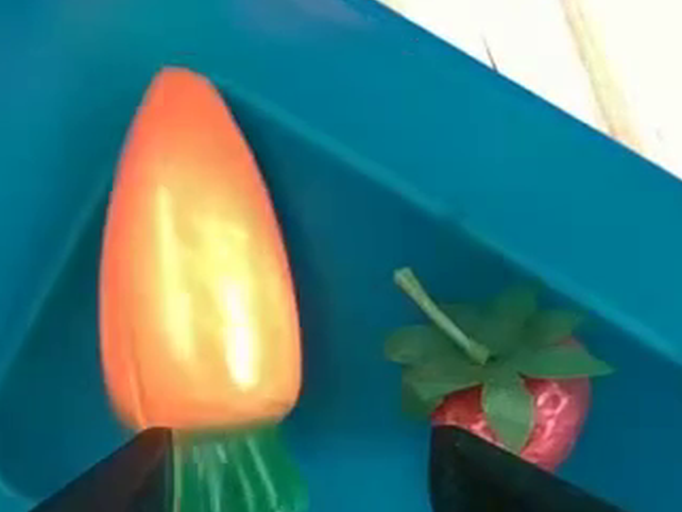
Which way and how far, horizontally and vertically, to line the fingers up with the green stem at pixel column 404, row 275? 2.2 centimetres right; 1.8 centimetres up
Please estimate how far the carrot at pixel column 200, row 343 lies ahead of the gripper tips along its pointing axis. about 1.9 centimetres
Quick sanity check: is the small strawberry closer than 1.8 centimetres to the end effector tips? no
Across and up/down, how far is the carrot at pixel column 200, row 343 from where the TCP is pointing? 1.8 centimetres left; 1.1 centimetres up
